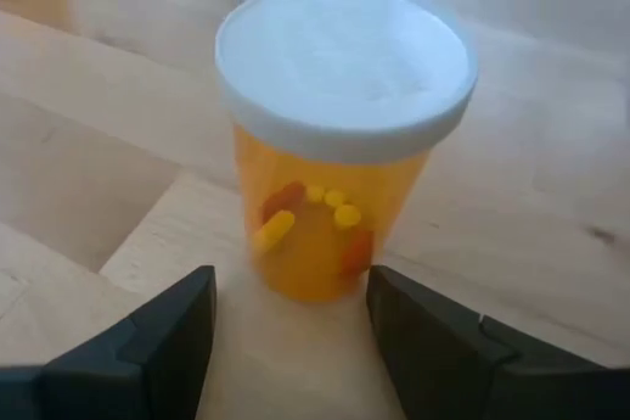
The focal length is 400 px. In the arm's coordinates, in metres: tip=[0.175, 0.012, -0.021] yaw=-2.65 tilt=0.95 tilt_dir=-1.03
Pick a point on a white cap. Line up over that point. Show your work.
White cap: at (349, 72)
Spot straight below the gripper: (300, 285)
Offset right in the picture ≈ 0.008 m
Offset up in the picture ≈ 0.011 m
Picture right, in the arm's axes = (cos(yaw), sin(yaw)) = (cos(-2.65), sin(-2.65)) = (-0.882, -0.472)
Picture up, in the arm's axes = (-sin(yaw), cos(yaw)) = (0.472, -0.882)
Move = offset right × picture right + offset up × picture up = 0.008 × (-0.882, -0.472) + 0.011 × (0.472, -0.882) = (-0.002, -0.013) m
Target = tip + move = (0.175, 0.012) + (-0.002, -0.013) = (0.173, -0.001) m
Distance to move = √((-0.002)² + (-0.013)²) = 0.013 m
Already lined up (within 0.02 m)? 0.013 < 0.02, so yes
